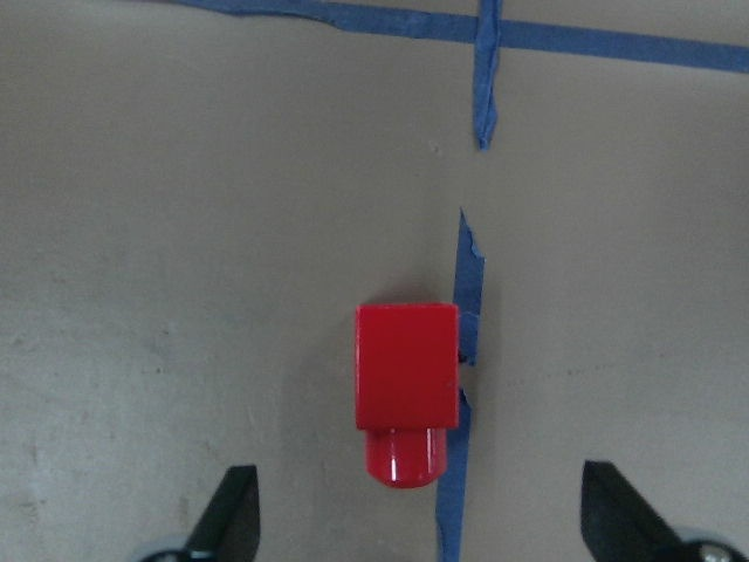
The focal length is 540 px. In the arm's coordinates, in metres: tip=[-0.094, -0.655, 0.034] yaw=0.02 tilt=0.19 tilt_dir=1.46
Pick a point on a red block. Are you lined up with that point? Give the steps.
Red block: pixel (406, 342)
Where the gripper would land: (415, 471)
Gap right in the image ~ -0.002 m
Gap up in the image ~ 0.039 m
Image right, in the arm's axes = (cos(yaw), sin(yaw)) = (cos(0.02), sin(0.02)) = (1.000, 0.020)
Image up, in the arm's axes = (-sin(yaw), cos(yaw)) = (-0.020, 1.000)
Move = gap right * image right + gap up * image up = -0.002 * (1.000, 0.020) + 0.039 * (-0.020, 1.000) = (-0.003, 0.039) m
New position = tip + move = (-0.094, -0.655) + (-0.003, 0.039) = (-0.097, -0.616) m
Distance to move = sqrt((-0.003)**2 + 0.039**2) = 0.039 m
Lined up (within 0.02 m)? 0.039 >= 0.02, so no
